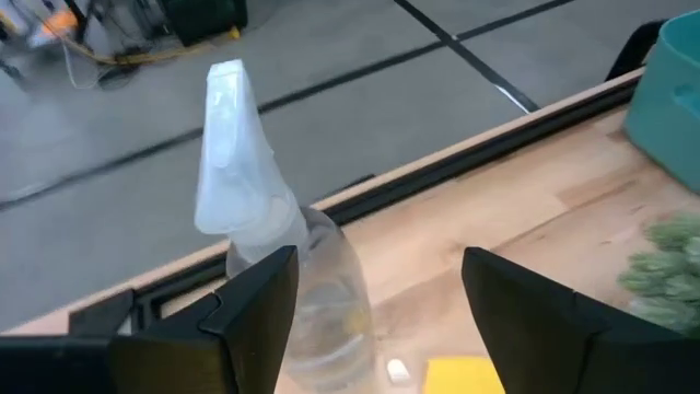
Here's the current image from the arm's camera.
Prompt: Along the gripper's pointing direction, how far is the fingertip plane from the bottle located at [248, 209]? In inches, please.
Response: approximately 0.7 inches

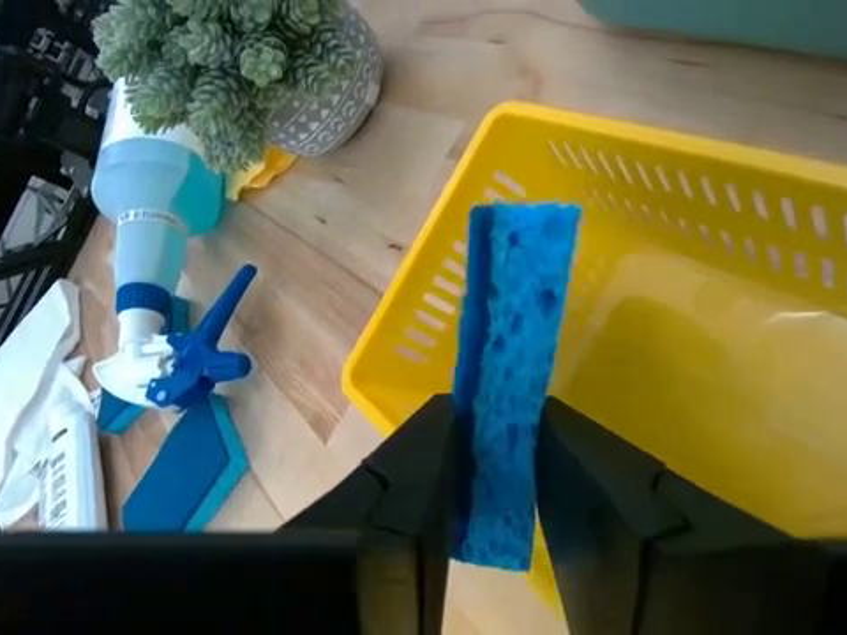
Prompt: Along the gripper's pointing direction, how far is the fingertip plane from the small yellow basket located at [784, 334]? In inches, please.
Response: approximately 2.5 inches

